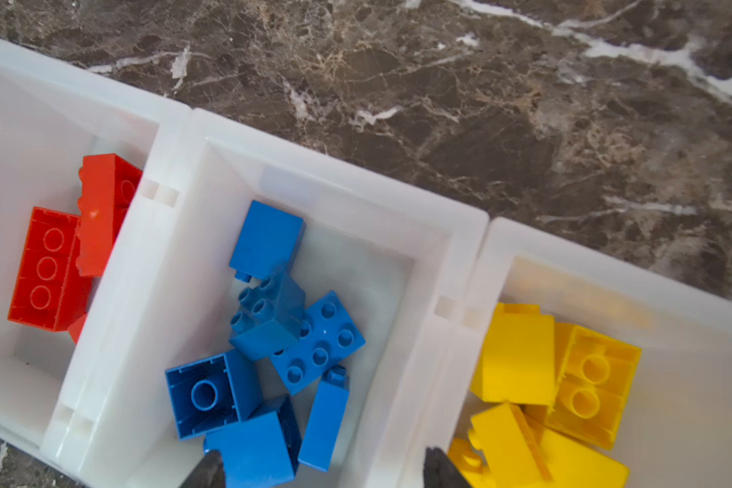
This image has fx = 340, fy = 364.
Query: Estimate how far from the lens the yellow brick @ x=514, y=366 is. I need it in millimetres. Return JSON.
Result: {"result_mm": 157}
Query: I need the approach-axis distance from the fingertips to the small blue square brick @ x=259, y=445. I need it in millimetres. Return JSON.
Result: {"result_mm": 53}
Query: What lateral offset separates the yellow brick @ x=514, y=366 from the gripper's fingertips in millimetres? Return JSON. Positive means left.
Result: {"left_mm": -90}
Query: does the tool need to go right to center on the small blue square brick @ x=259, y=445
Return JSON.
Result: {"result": false}
